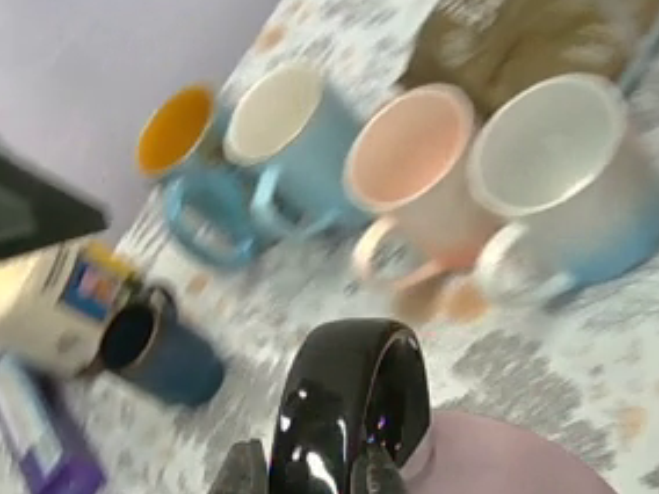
Relative to the camera, is the spot at (103, 411) nearer than the spot at (330, 432)? (Y/N)
Answer:
N.
camera to the spot at (657, 286) longer than camera to the spot at (339, 332)? (Y/N)
Answer:
Y.
Give me the range from the camera to the spot at (469, 263).
Answer:
58.6 centimetres.
